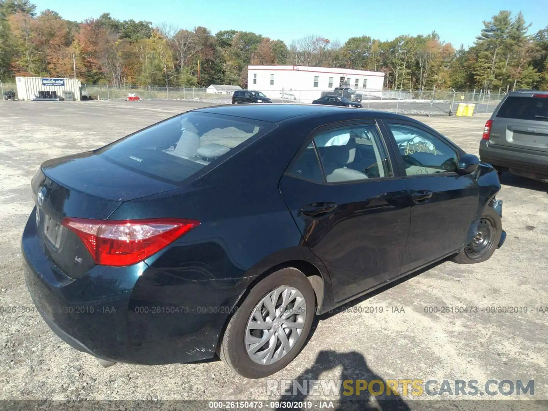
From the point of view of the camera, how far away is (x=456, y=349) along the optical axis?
9.86ft

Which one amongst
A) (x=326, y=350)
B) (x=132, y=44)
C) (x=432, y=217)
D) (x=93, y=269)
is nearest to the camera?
(x=93, y=269)

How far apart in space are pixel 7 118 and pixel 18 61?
56967 mm

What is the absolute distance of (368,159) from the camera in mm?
3141

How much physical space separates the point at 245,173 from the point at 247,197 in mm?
166

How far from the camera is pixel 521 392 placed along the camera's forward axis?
2598 mm

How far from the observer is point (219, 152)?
2.53m

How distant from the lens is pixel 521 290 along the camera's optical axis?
12.9 ft

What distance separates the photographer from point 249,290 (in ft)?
7.63

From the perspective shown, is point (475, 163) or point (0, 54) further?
point (0, 54)

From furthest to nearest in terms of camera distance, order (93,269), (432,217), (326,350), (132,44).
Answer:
(132,44)
(432,217)
(326,350)
(93,269)

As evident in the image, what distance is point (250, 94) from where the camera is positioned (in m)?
36.1

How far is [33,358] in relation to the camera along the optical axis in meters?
2.65

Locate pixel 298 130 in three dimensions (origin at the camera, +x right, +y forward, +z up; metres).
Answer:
(0.17, 2.71, 0.51)

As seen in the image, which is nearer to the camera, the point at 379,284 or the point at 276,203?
the point at 276,203

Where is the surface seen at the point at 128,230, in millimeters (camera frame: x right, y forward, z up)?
(-722, 1975, -125)

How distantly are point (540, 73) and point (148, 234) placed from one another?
262 feet

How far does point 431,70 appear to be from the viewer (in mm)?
75750

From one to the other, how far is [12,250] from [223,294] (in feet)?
10.6

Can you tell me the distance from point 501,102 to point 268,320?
7739 mm

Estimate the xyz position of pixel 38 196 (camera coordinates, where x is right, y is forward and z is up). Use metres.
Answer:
(-1.49, 2.52, 0.06)

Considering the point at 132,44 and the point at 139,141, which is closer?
the point at 139,141

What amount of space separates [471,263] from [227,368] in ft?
10.4
